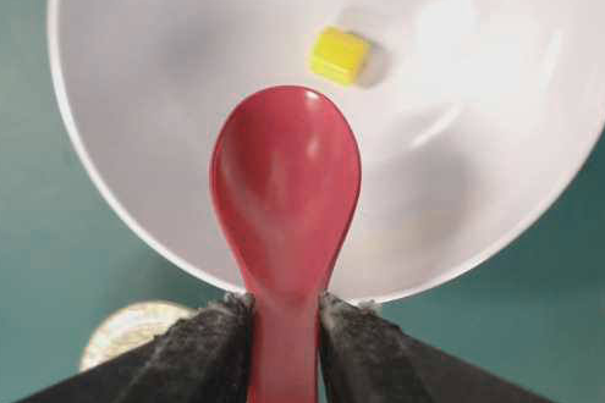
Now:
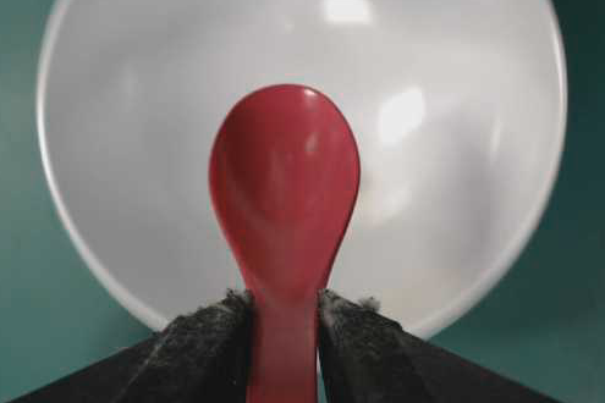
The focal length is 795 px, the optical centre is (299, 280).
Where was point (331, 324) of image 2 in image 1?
on the gripper
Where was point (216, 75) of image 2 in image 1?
out of view
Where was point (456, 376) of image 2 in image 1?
on the gripper
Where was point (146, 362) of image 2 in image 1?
on the gripper
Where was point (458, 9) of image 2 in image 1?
out of view
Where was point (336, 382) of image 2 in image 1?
on the gripper
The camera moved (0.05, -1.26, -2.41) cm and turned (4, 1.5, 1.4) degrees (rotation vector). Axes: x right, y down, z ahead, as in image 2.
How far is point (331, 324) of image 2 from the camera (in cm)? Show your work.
Match in image 1: it moves with the camera, so can't triangulate
Estimated depth ≈ 12.7 cm
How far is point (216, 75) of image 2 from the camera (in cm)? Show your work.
Match in image 1: out of view, so can't triangulate
Estimated depth ≈ 27.7 cm
